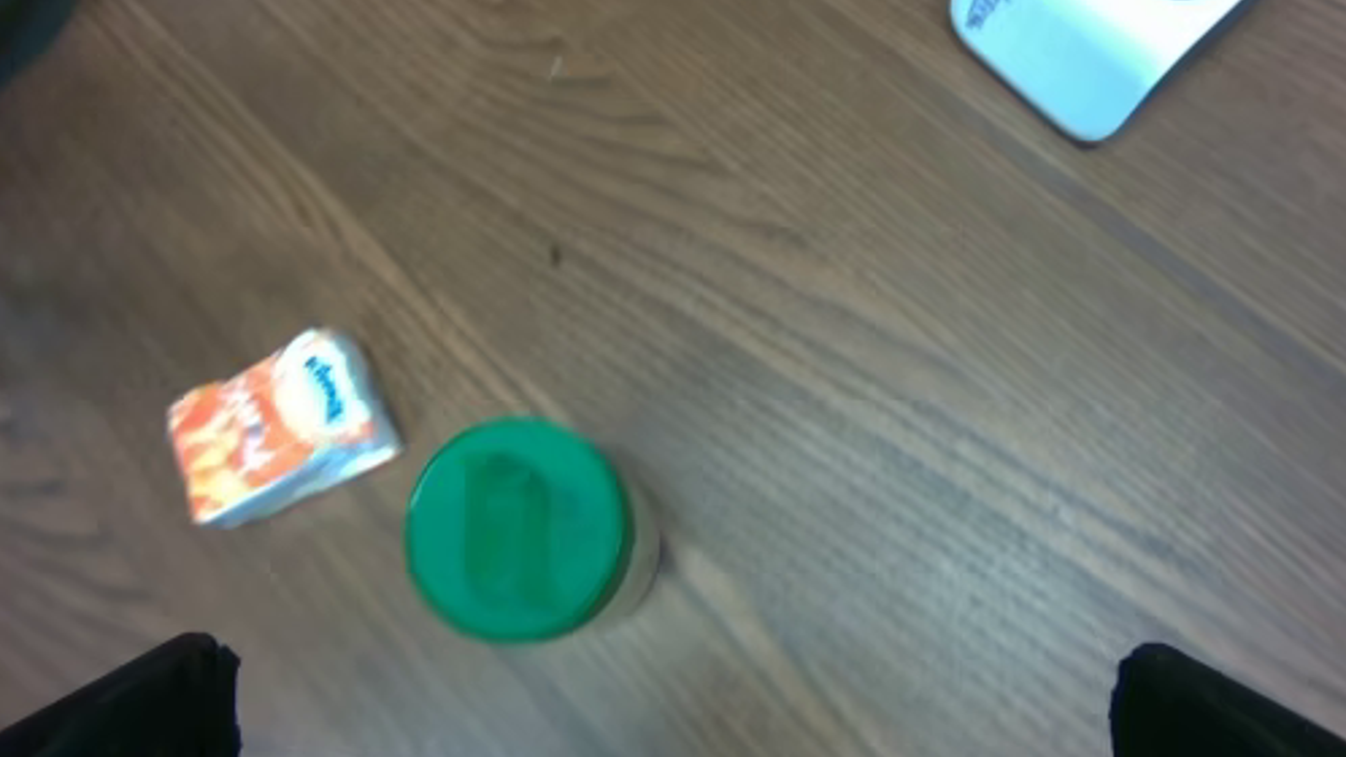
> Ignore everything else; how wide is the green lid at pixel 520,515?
approximately 66 millimeters
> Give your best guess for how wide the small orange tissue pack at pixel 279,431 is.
approximately 52 millimeters
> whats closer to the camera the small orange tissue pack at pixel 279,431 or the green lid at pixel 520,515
the green lid
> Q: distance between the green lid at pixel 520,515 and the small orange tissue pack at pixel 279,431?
approximately 125 millimeters
